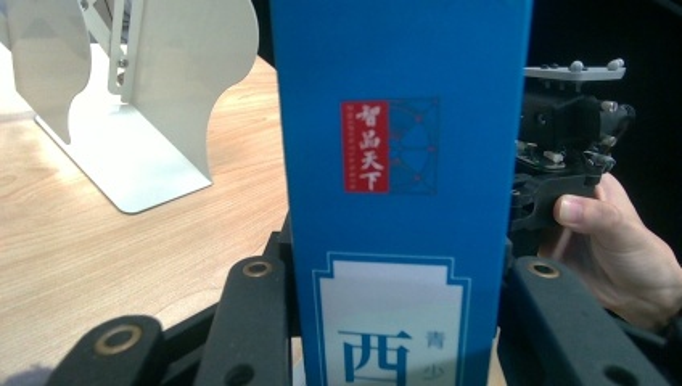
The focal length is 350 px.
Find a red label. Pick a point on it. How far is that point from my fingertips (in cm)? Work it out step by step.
Where the fingertips would meet: at (371, 216), depth ≈ 11.4 cm
Red label: at (362, 114), depth ≈ 5.5 cm
Forward = object depth − fingertip depth = 5.5 − 11.4 = -5.9 cm
Right of the fingertips ≈ -0.6 cm
Down from the fingertips ≈ -2.0 cm
Straight-line distance = √(forward² + right² + down²) = √((-5.9)² + (-0.6)² + (-2.0)²) = 6.3 cm
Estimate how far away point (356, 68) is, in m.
0.053
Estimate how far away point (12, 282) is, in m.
0.207
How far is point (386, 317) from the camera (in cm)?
6.8
